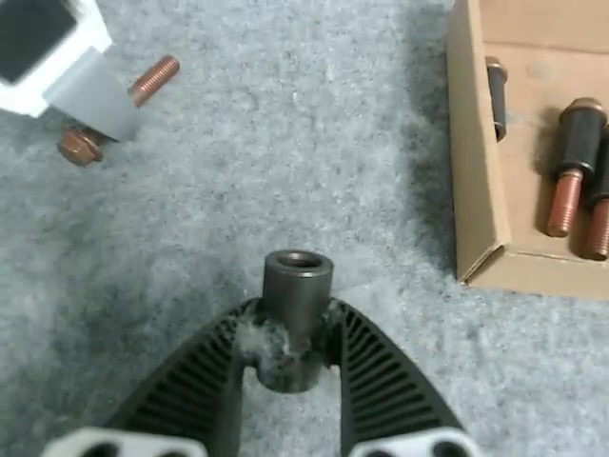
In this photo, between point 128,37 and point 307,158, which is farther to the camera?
point 128,37

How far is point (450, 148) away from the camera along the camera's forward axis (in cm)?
21.7

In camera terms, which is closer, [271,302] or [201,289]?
[271,302]

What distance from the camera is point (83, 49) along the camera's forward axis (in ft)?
0.526

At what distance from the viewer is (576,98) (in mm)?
236

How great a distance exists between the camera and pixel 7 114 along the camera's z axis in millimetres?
209

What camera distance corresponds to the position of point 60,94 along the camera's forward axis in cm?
15.9

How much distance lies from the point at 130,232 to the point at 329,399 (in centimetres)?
10.7

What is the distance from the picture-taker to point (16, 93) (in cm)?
14.8

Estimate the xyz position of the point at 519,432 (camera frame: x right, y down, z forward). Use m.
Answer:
(0.074, 0.074, 0.157)

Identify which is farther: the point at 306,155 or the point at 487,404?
the point at 306,155

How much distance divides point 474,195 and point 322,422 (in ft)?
0.344

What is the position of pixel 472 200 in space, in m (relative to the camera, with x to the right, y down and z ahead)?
(0.063, -0.011, 0.174)

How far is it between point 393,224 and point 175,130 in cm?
11.5

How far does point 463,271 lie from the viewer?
176 millimetres

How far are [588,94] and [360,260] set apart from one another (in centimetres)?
16.7

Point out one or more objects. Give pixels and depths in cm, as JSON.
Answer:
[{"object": "cardboard box", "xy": [471, 143], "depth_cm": 18.2}]

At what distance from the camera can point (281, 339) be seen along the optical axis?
0.111 metres
